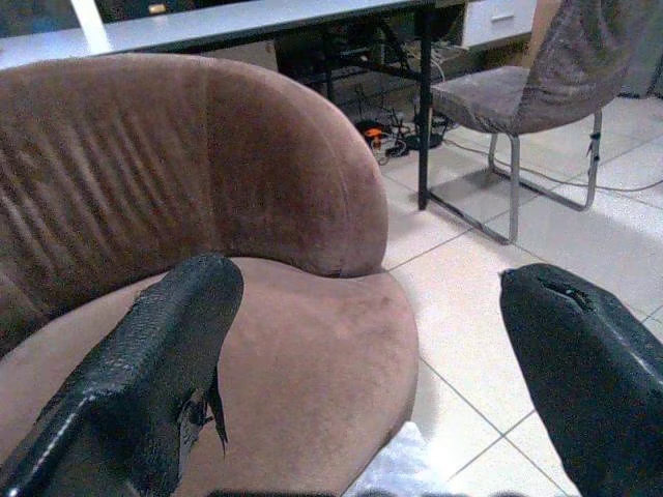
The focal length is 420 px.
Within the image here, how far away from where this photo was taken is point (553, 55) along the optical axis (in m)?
1.046

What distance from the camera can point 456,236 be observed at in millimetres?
1438

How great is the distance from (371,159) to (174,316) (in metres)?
0.630

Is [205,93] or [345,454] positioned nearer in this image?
[345,454]

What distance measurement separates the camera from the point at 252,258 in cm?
80.5

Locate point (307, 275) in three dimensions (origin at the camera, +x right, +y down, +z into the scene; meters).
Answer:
(-0.045, 0.051, 0.736)

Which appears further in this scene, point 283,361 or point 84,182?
point 84,182

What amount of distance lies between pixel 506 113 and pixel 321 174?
0.794m

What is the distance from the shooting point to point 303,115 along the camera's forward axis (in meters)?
0.681

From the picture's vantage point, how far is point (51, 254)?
0.688 metres

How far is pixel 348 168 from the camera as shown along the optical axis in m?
0.655

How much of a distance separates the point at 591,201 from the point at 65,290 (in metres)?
1.576

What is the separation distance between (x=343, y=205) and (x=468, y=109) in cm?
84.3

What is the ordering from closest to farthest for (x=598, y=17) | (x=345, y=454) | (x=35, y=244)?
(x=345, y=454) → (x=35, y=244) → (x=598, y=17)

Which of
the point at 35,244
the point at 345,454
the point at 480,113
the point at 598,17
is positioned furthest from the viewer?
the point at 480,113

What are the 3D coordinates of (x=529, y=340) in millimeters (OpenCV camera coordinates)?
(42, 20, 89)

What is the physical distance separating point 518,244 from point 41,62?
1.318 meters

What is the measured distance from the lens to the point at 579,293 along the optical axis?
0.079 m

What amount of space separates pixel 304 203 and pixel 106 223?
34.2 centimetres

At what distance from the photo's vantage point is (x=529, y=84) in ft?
3.646

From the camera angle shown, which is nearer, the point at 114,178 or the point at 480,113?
the point at 114,178

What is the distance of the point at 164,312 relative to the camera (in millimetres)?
71

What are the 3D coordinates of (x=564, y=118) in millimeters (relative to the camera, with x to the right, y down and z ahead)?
(659, -365, 1194)
